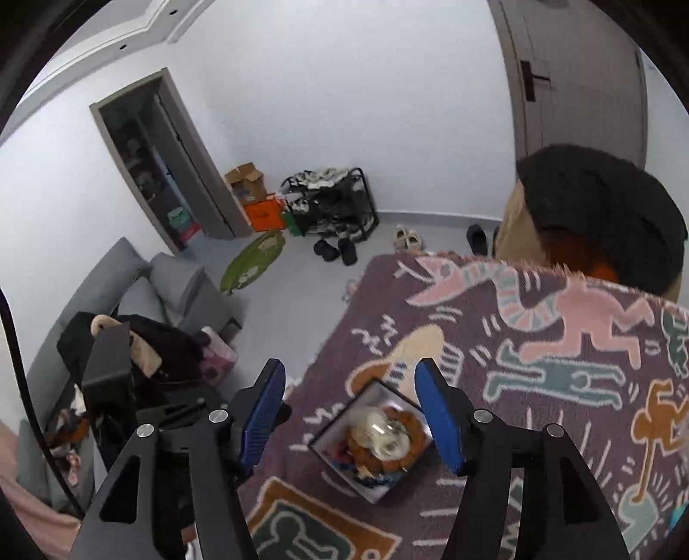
1. From the camera's point of view, how much farther is the spot at pixel <282, 208> than the spot at pixel <484, 422>? Use cm. Answer in JSON.
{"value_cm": 218}
2. I'd like to know how much farther the spot at pixel <230, 203> is than the spot at pixel <438, 137> from where the camera is. Use cm. Answer in JSON.
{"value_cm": 106}
3. The spot at pixel <189, 122> or the spot at pixel <376, 120>: which one is farther away from the camera? Answer in JSON.
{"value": "spot at pixel <189, 122>"}
4. Tell me how far into the scene the spot at pixel <322, 517> sits, measured from the camera. Use cm. Answer in JSON.
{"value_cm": 23}
